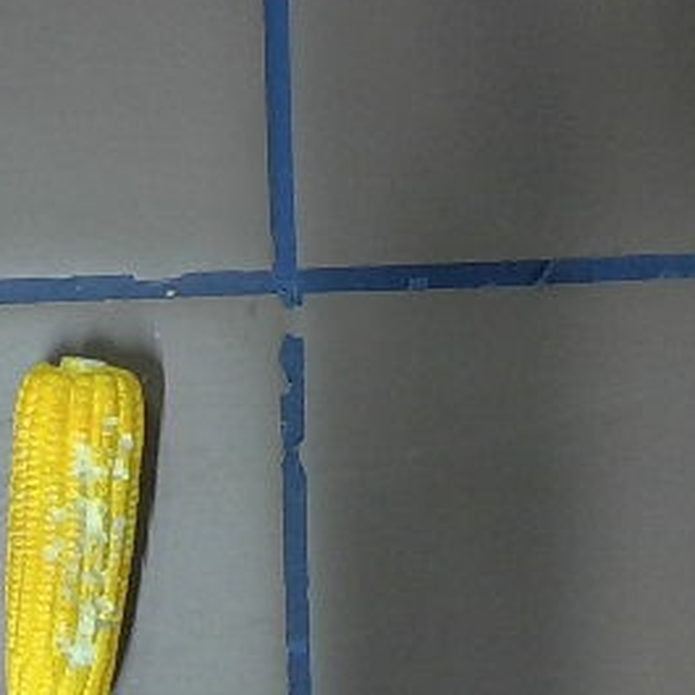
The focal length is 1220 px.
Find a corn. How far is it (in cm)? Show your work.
Pixel: (79, 423)
Edge pixels: (7, 576), (128, 583)
Size in the image = √((128 − 7)² + (583 − 576)²) = 121 px
True size ≈ 4.7 cm
Depth = focal length × true size ÷ size in the image = 1220 × 4.7 ÷ 121 = 47.4 cm
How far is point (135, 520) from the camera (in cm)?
48.3
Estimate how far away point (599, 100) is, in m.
0.472
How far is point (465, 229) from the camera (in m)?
0.482
